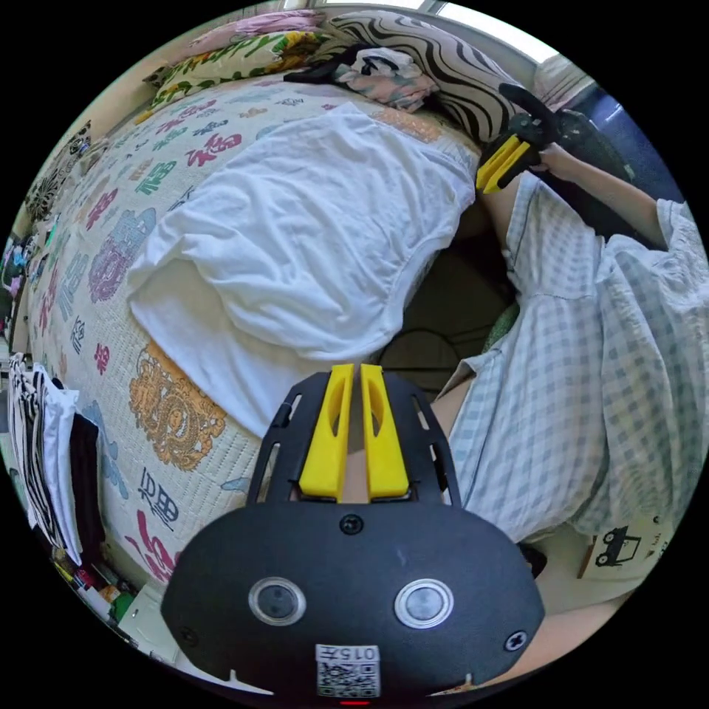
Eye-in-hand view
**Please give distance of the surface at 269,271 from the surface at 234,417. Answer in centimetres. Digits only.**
15.9

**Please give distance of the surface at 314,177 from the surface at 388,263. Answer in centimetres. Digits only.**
17.1

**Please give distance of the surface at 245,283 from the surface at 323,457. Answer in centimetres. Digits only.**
19.6

